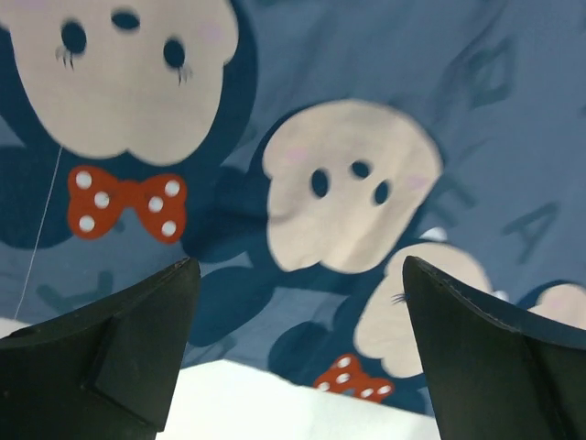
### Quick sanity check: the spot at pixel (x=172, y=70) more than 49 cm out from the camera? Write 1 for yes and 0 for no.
0

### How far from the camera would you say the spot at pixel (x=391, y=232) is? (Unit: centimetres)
approx. 29.7 cm

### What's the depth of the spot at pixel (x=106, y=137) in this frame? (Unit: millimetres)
approx. 236 mm

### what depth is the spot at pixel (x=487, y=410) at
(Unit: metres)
approx. 0.082 m

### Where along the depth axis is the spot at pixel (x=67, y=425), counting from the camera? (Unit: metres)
approx. 0.071 m

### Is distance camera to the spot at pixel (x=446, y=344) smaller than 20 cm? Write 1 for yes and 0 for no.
1

